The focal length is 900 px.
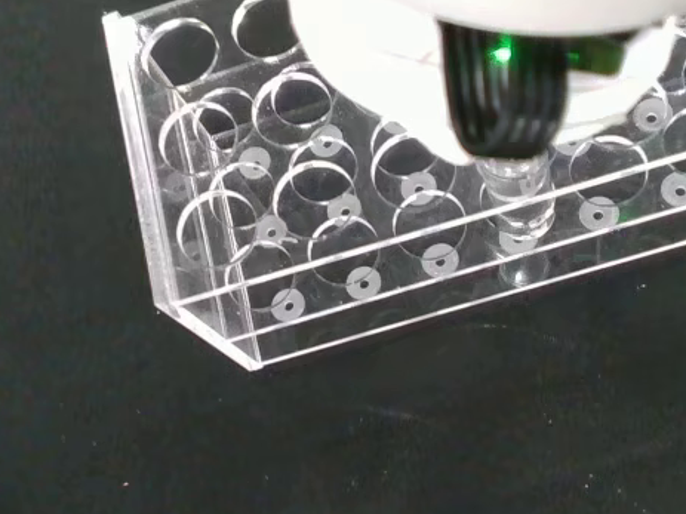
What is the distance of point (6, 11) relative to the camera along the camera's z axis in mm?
329

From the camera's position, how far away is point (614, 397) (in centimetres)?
25.1

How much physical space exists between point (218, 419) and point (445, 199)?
3.71 inches

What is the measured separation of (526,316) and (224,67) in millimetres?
128

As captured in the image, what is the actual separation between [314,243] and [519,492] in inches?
3.66

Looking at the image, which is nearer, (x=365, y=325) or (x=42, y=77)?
(x=365, y=325)

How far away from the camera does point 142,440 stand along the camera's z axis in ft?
0.884

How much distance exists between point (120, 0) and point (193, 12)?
10.0cm

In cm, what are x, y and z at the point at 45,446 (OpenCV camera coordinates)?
(-9.0, 5.8, 27.4)

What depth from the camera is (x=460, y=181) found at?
0.272 meters

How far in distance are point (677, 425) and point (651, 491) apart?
0.063ft

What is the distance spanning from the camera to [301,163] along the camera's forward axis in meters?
0.281

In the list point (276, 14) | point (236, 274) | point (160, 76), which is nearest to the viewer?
point (160, 76)

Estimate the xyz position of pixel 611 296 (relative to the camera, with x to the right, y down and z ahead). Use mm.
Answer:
(77, 12, 260)

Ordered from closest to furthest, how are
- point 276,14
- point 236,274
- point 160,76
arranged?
point 160,76 < point 236,274 < point 276,14

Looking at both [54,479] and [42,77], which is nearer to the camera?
[54,479]

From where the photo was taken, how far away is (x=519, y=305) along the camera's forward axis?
263mm

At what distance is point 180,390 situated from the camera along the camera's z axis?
0.894 ft

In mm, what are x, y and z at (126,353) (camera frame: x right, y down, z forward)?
(-67, 30, 279)

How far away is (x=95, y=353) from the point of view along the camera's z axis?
11.07 inches

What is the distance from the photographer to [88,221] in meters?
0.297

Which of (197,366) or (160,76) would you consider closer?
(160,76)
